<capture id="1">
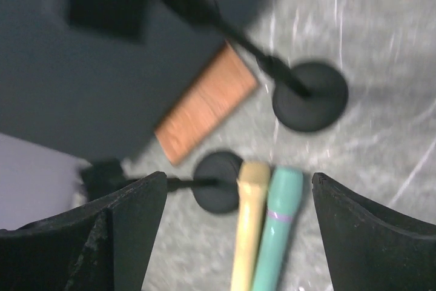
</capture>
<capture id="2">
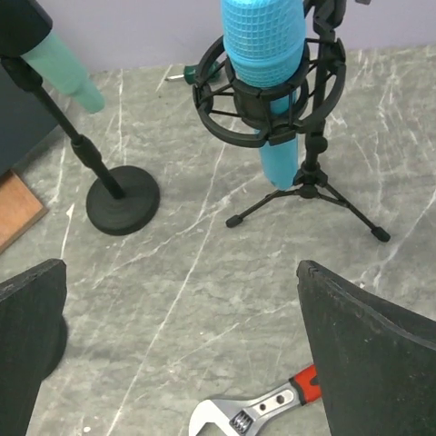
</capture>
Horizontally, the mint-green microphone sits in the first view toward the right.
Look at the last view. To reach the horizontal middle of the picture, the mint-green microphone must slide right.
